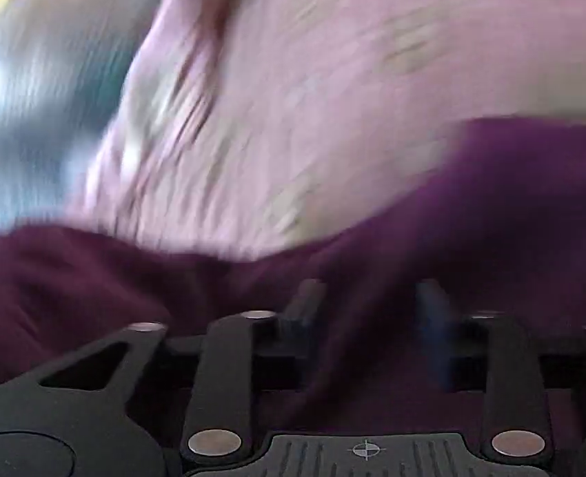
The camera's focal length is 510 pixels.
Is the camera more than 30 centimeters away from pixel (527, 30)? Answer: No.
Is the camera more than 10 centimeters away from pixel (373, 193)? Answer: Yes.
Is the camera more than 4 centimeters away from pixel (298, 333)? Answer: Yes.
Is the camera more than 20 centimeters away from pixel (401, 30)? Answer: Yes.
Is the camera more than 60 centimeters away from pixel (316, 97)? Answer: No.
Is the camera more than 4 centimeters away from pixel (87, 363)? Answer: Yes.
